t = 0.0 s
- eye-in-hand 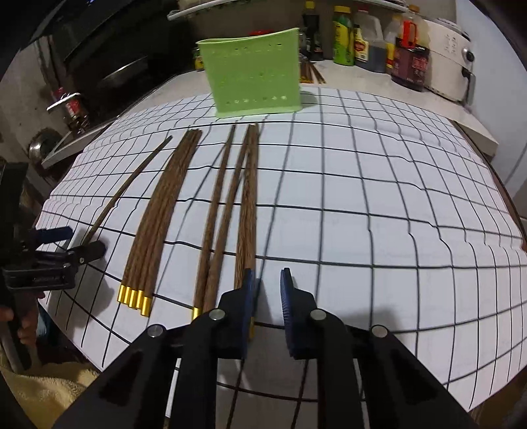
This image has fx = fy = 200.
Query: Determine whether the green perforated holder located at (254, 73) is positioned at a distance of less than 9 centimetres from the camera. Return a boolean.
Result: false
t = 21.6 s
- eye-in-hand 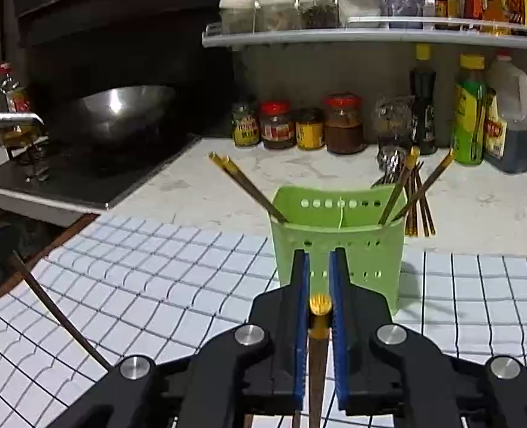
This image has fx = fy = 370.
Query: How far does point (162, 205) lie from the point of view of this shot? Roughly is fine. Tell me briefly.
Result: Close to 71 centimetres.
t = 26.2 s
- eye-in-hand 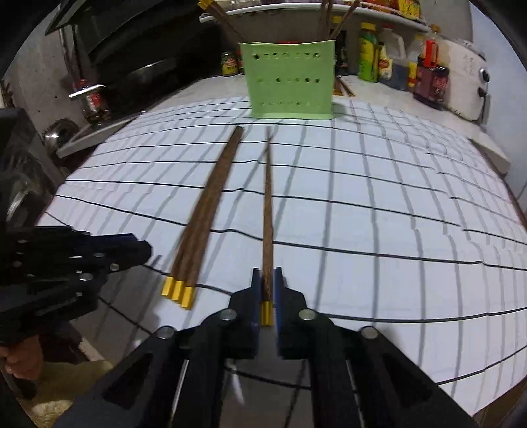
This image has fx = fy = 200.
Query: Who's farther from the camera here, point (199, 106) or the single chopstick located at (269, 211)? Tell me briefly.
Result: Point (199, 106), it's more distant.
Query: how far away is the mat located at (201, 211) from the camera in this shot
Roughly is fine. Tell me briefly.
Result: Its depth is about 17 centimetres.
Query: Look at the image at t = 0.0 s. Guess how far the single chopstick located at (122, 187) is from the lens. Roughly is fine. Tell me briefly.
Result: About 22 centimetres.
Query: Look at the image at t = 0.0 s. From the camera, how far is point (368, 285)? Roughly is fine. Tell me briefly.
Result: Roughly 12 centimetres.
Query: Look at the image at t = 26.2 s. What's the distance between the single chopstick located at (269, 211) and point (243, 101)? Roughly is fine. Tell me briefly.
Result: Looks like 33 centimetres.
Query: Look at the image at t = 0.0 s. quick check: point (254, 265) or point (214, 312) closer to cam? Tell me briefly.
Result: Pretty sure it's point (214, 312).
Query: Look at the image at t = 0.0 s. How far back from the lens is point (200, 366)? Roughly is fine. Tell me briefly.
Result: 5 centimetres, roughly.
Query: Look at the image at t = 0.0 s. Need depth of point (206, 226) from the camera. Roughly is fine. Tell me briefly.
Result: 17 centimetres from the camera.
